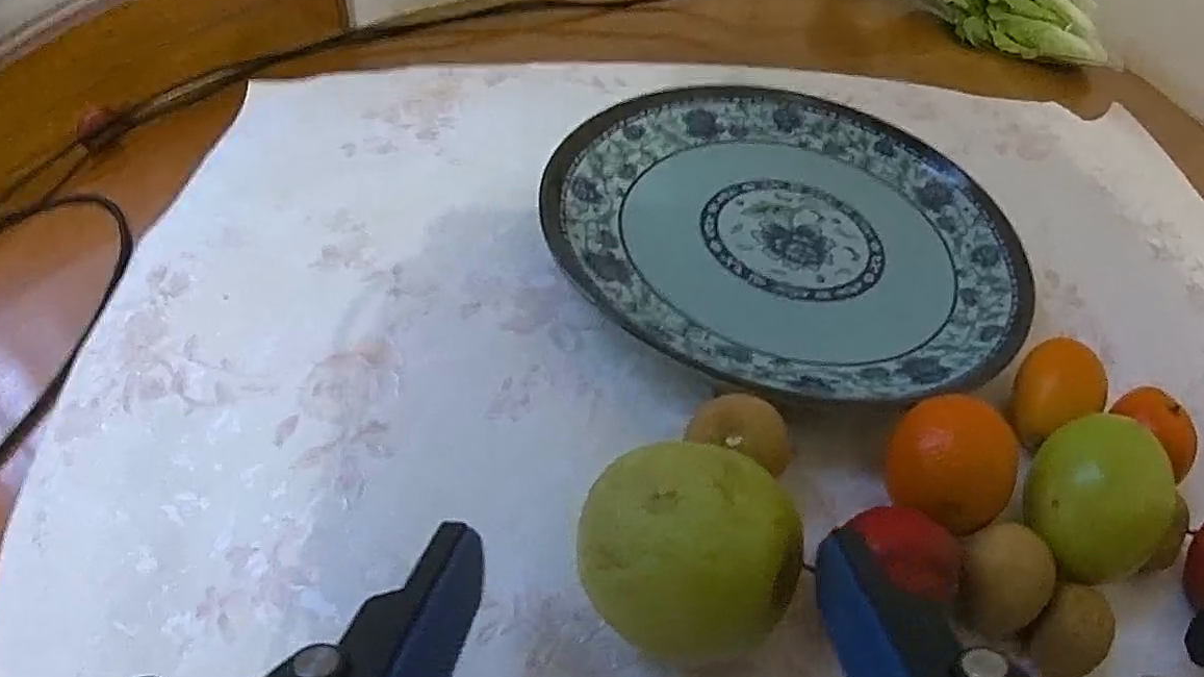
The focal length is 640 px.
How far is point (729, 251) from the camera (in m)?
0.210
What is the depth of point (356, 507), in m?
0.146
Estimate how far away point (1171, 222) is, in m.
0.270
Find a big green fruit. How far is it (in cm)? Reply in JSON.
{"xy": [688, 546], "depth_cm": 9.9}
